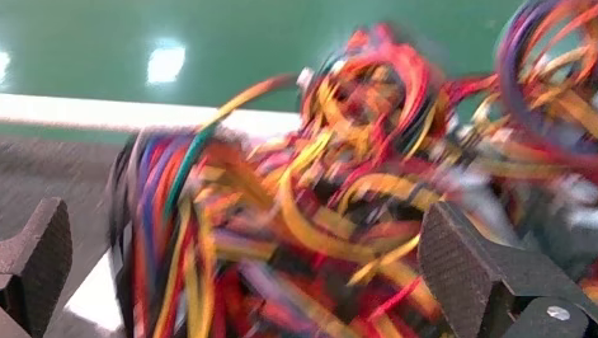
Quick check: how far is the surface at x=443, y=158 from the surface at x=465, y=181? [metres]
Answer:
0.028m
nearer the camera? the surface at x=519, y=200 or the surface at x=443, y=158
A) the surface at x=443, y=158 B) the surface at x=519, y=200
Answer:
A
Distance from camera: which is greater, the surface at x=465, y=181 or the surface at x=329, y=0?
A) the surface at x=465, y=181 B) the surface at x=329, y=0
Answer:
B
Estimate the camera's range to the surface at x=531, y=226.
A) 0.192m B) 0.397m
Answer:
B
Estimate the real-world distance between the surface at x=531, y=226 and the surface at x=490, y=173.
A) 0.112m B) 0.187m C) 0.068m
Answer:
C
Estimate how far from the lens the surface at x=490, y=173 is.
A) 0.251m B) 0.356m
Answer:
B
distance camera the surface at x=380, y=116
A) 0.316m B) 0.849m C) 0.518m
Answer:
A
